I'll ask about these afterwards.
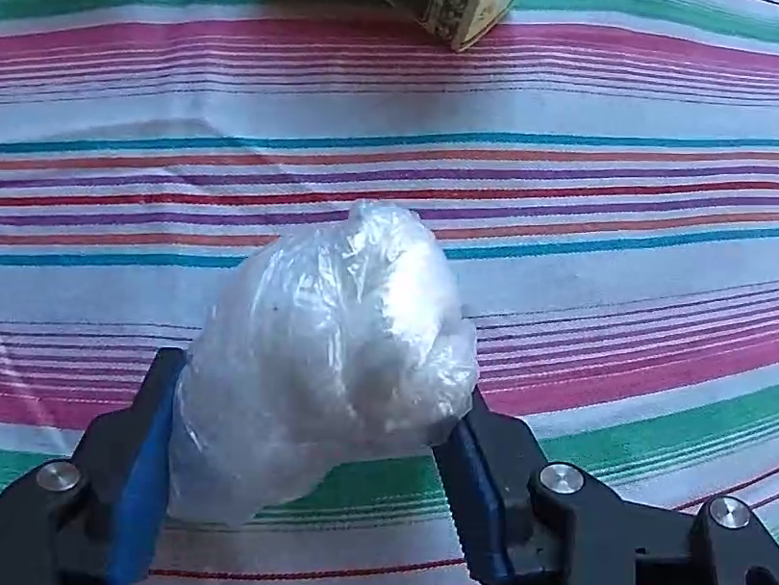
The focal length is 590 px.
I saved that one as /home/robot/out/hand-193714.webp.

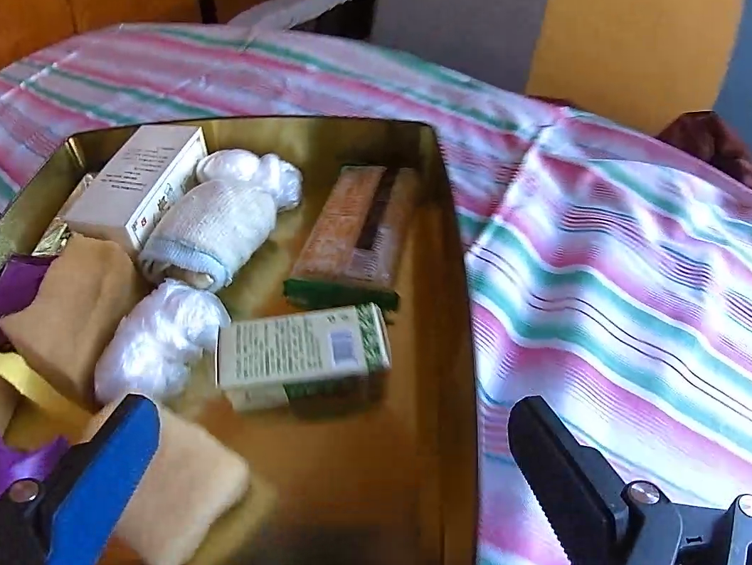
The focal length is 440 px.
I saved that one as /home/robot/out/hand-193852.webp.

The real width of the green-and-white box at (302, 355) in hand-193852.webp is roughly 35 mm.
